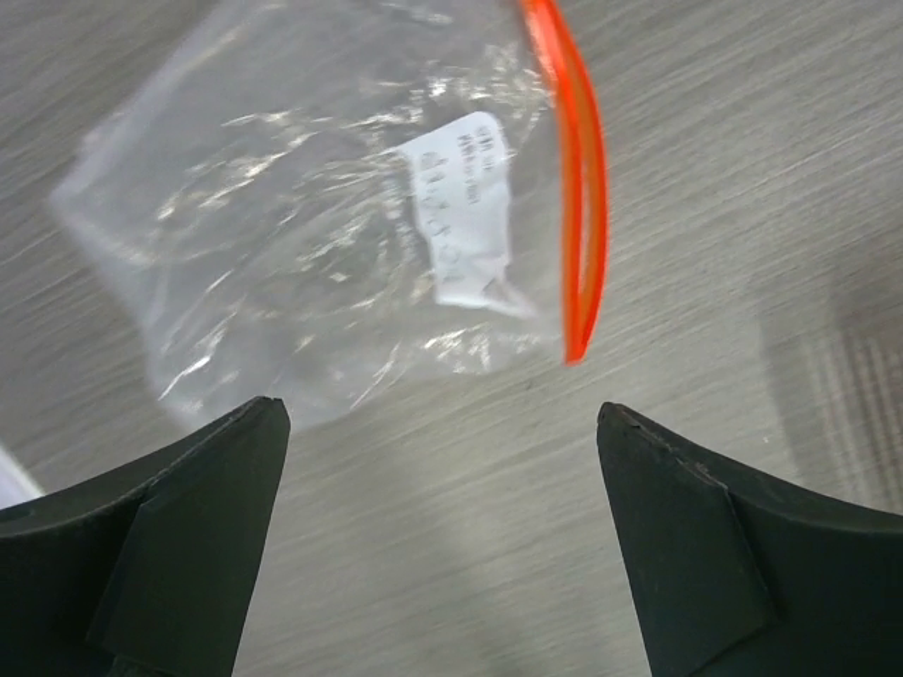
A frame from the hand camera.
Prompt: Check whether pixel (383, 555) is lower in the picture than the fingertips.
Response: Yes.

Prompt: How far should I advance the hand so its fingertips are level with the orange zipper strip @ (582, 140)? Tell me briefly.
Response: About 18.3 cm, forward only.

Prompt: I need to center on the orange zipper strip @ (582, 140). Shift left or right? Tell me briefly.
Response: Easy: right.

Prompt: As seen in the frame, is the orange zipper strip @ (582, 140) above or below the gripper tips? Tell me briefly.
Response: The orange zipper strip @ (582, 140) appears above the gripper tips in the frame.

